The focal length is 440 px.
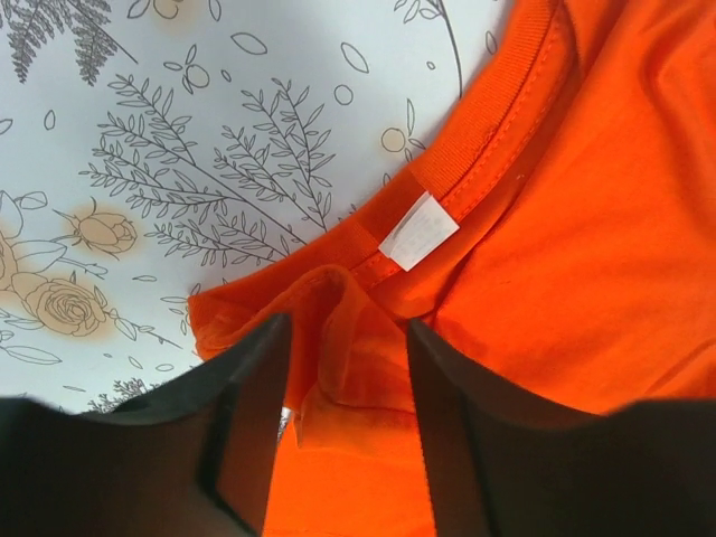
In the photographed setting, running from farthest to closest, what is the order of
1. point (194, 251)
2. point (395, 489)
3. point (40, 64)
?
point (395, 489) → point (194, 251) → point (40, 64)

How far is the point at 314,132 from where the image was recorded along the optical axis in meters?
0.145

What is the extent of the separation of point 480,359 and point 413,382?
6.9 cm

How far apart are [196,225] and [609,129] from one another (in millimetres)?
146

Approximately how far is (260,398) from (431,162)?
0.308 ft

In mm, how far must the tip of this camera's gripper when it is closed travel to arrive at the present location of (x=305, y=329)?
16

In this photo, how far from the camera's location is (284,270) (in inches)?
6.54

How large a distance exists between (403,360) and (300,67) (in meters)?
0.108

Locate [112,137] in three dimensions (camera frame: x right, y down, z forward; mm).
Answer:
(-76, -44, 140)

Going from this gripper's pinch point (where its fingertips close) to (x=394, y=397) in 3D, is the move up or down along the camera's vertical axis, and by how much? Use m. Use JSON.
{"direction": "down", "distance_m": 0.030}

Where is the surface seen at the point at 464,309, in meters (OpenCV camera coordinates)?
(0.046, 0.015, 0.174)

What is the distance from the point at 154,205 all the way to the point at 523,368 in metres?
0.162

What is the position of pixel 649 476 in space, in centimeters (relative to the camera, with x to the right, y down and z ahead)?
(2.3, 1.5, 3.3)

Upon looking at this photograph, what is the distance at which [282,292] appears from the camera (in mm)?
155

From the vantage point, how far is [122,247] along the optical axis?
15.9 centimetres

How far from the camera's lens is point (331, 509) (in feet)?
0.792

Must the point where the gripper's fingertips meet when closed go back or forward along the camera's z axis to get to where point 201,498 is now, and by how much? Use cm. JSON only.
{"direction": "back", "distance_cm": 8.3}

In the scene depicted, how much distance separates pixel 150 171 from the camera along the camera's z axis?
0.147 meters

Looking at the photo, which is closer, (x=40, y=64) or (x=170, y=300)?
(x=40, y=64)

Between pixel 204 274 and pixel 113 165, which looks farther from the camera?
pixel 204 274

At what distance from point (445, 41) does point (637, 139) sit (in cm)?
7.6

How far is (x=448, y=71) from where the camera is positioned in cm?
13.9

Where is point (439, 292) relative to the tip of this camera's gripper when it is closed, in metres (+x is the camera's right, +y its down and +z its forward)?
(0.037, -0.010, 0.025)

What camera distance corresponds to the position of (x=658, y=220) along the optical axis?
0.549 feet

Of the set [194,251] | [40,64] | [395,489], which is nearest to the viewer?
[40,64]

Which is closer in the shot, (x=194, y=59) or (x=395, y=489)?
(x=194, y=59)

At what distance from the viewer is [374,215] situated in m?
0.158
